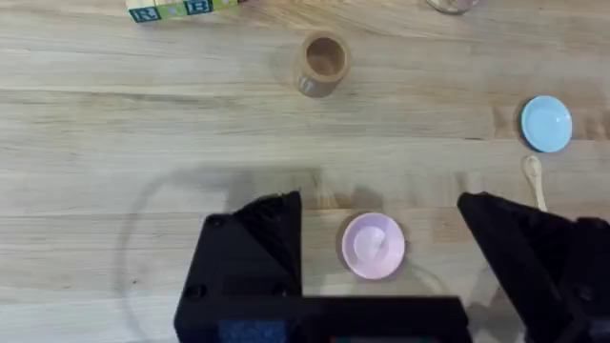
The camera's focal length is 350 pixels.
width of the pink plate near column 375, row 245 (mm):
82
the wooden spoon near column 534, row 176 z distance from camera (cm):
48
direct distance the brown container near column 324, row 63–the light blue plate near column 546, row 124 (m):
0.33
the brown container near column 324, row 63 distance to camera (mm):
423
